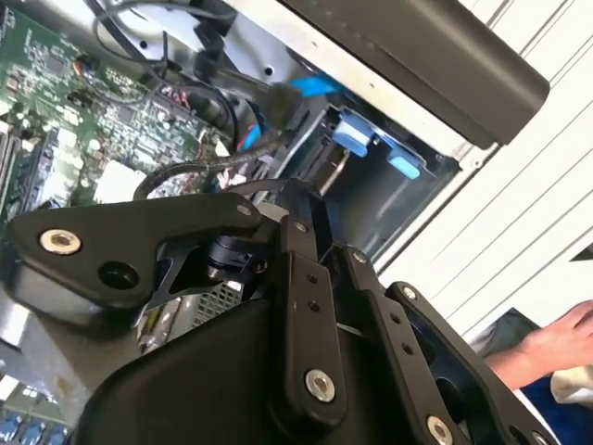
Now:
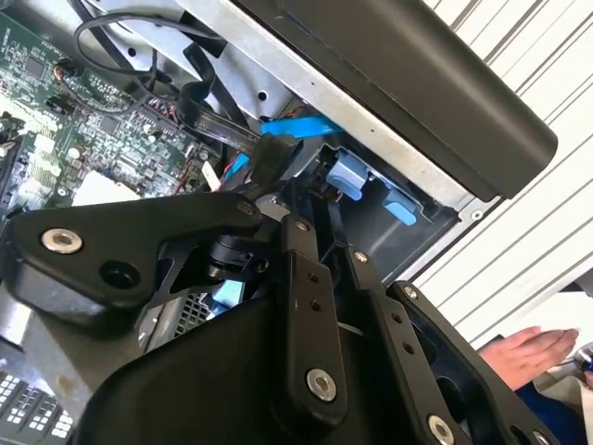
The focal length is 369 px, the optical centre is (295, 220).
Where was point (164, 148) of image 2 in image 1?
[178, 135]
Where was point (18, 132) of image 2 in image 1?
[43, 128]
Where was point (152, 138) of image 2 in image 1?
[166, 125]
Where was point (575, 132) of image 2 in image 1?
[579, 94]
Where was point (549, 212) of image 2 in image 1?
[558, 178]
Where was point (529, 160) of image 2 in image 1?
[522, 105]
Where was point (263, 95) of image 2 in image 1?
[269, 70]
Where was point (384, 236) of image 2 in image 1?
[392, 198]
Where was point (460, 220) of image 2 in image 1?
[460, 169]
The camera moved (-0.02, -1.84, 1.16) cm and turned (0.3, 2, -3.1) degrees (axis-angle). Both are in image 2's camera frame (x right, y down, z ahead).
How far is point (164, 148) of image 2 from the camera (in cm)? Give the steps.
Match in image 1: (178, 135)
Lens distortion: small
Without the rotation = (178, 135) rotated by (-0.3, -2, 3.1) degrees = (169, 129)
Disparity in y = 129 - 148 = -19 px
Pixels from centre = 129 - 220 = -91 px
Depth = (focal length * move down - pixels from centre * move ahead) / disparity = (369 * (-1.84) - (-91) * 1.16) / (-19) = (-678.96 - (-105.56)) / (-19) = -573.4 / (-19) = 30.2 cm
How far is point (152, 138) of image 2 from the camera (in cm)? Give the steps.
Match in image 1: (166, 125)
Lens distortion: small
Without the rotation = (166, 125) rotated by (-0.3, -2, 3.1) degrees = (157, 119)
Disparity in y = 119 - 138 = -19 px
Pixels from centre = 119 - 220 = -101 px
Depth = (focal length * move down - pixels from centre * move ahead) / disparity = (369 * (-1.84) - (-101) * 1.16) / (-19) = (-678.96 - (-117.16)) / (-19) = -561.8 / (-19) = 29.6 cm
